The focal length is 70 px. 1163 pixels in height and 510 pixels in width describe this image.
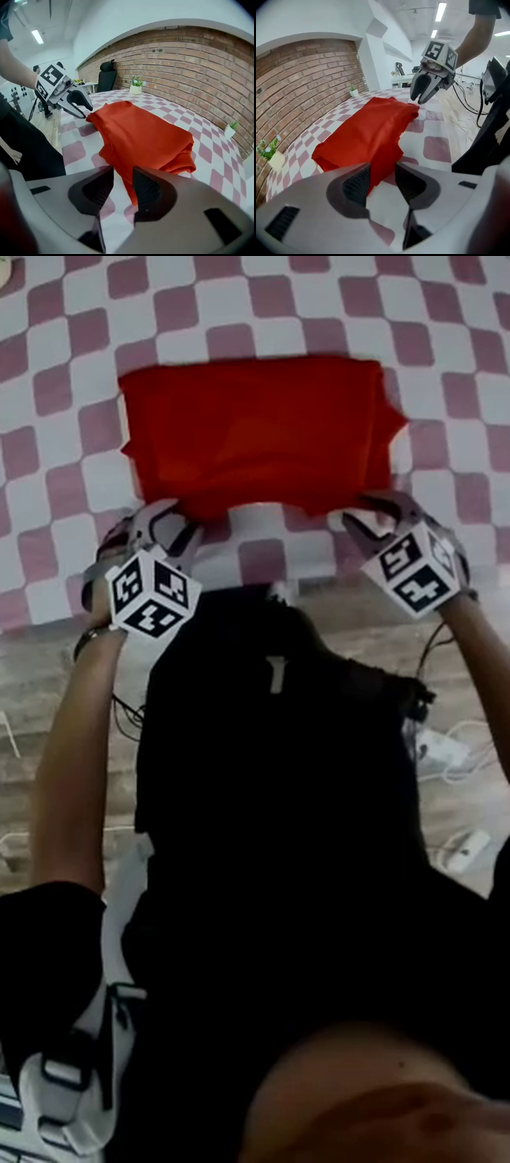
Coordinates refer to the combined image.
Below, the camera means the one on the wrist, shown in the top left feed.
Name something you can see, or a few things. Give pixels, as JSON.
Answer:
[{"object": "brick wall", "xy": [204, 64]}]

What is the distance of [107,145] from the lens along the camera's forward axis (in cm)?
19.0

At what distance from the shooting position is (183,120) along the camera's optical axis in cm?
35.7

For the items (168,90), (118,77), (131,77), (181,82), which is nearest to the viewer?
(181,82)

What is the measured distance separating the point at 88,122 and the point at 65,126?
0.331 feet

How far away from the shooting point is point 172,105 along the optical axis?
21.75 inches

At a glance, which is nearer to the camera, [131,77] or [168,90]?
[168,90]

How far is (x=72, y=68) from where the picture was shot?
8.646ft

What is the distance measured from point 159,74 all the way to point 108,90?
72.0cm

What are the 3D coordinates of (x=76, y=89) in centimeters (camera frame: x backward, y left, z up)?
(-21.2, 17.0, 13.1)

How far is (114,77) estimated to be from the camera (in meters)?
0.915

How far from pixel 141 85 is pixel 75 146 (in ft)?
2.292

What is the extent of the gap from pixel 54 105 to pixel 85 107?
232 millimetres

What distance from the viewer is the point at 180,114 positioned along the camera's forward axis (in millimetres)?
415

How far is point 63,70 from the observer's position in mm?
151

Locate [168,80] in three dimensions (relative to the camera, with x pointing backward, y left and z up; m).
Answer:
(-0.571, -0.368, 0.414)

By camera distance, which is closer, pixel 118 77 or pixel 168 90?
pixel 168 90

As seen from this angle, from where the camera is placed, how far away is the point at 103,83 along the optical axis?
1.104m
